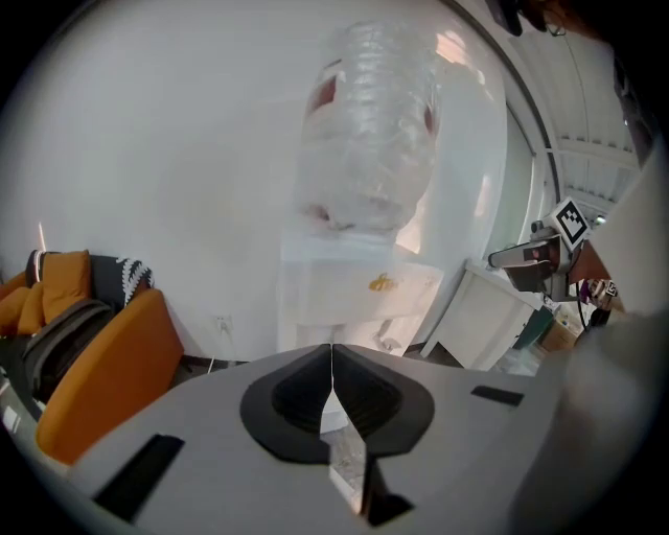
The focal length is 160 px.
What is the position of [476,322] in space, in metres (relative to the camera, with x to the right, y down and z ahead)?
(0.944, 0.363, 0.795)

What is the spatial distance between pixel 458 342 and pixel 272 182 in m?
1.415

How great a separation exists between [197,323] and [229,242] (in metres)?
0.453

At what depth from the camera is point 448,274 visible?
81.0cm

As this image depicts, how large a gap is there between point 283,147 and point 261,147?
6.5cm

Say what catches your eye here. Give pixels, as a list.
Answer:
- clear bottle (366, 137)

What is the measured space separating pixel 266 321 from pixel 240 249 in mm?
337

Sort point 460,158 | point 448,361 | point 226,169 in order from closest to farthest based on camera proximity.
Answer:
1. point 226,169
2. point 460,158
3. point 448,361

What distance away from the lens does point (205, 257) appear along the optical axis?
0.468m

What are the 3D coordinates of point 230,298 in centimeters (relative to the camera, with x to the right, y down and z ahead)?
(-40.8, 12.3, 55.8)

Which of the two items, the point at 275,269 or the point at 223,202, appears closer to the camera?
the point at 223,202

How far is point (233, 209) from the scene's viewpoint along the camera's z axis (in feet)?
1.409

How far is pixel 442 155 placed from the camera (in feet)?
1.671

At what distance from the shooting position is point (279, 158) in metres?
0.400

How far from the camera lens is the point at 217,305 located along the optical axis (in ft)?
1.829

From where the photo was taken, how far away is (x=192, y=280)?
0.488 m

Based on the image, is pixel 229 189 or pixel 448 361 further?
pixel 448 361

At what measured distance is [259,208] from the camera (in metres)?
0.449
